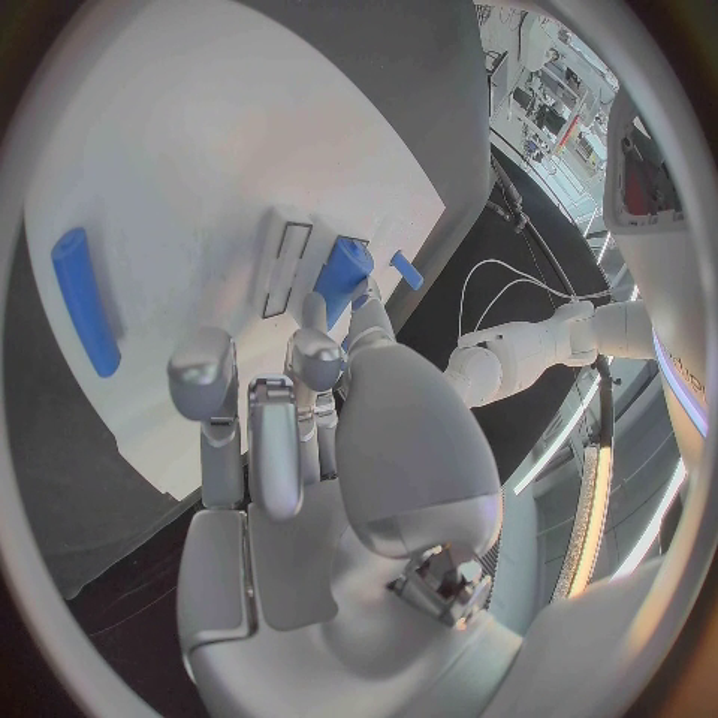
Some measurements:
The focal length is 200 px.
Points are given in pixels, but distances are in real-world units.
distance from pixel (395, 286) to pixel (476, 199) is roughly 29.9 cm
In this image, the depth of pixel (229, 287) is roughly 10.0 cm.
Of pixel (307, 136) and pixel (293, 204), the more distant from the viewpoint is pixel (293, 204).
